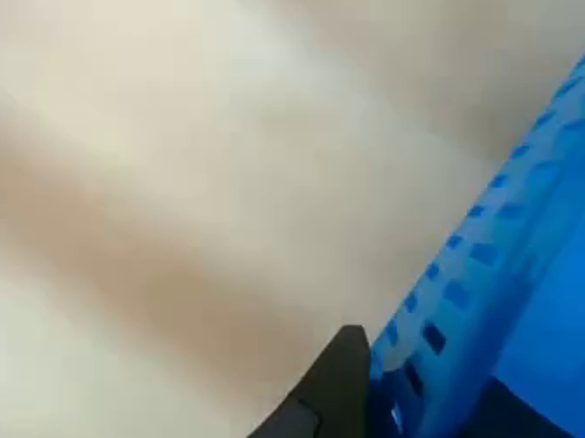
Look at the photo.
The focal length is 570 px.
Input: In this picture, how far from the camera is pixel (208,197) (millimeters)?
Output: 179 mm
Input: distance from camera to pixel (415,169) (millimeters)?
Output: 174 mm
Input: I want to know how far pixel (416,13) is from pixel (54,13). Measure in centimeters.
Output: 11.1 cm
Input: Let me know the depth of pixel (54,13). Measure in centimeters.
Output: 18.0 cm
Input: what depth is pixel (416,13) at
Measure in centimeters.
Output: 17.2 cm
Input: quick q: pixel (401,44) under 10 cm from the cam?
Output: no
